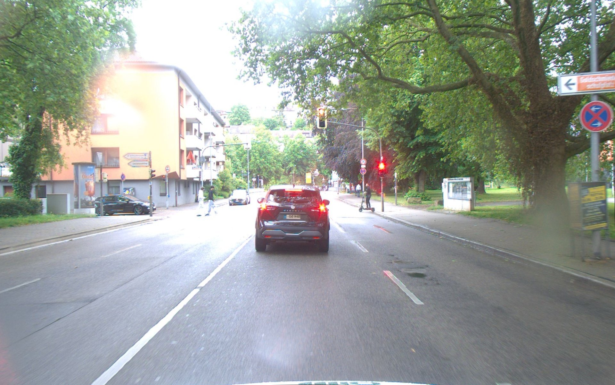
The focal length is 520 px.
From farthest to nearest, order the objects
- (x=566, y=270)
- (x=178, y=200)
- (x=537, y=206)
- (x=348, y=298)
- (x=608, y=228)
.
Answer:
(x=178, y=200) → (x=537, y=206) → (x=608, y=228) → (x=566, y=270) → (x=348, y=298)

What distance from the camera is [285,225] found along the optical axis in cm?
1198

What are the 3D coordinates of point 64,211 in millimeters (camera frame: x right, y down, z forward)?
(-14169, 1230, 29557)

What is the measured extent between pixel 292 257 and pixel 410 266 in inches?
109

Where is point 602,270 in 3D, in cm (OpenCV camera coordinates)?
(520, 138, 929)

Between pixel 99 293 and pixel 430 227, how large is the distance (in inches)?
576

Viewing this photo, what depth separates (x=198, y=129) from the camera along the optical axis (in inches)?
2311

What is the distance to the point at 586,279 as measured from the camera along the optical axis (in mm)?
9075

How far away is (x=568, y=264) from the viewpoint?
10069mm

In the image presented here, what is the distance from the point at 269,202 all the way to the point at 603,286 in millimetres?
6895

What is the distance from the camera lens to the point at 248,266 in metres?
10.3

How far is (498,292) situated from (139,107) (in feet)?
136

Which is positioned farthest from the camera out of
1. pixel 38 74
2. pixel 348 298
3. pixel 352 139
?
pixel 352 139

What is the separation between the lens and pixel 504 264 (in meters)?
11.1

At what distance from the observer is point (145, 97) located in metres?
44.6

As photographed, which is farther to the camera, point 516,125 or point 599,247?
point 516,125

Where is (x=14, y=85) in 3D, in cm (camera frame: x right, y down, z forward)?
(-981, -327, 1705)

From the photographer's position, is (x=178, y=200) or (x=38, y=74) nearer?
(x=38, y=74)

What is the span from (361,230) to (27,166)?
1899 centimetres

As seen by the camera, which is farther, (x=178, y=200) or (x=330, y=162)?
(x=330, y=162)

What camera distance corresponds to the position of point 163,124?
147 ft

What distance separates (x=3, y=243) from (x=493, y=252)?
44.7 feet

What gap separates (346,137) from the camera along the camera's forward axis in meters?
60.5
